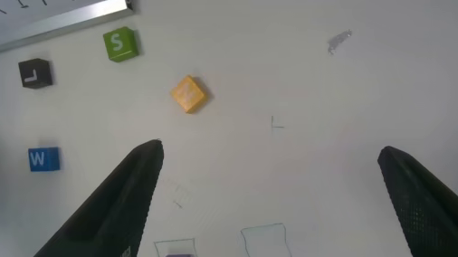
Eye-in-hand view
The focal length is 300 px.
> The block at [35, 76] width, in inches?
Something like 1.3 inches.
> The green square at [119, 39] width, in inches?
Something like 1.3 inches.
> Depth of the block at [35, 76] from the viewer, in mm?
That's 345 millimeters.
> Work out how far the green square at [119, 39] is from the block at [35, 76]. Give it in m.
My estimate is 0.118 meters.
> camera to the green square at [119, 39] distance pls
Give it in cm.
The depth is 32.2 centimeters.
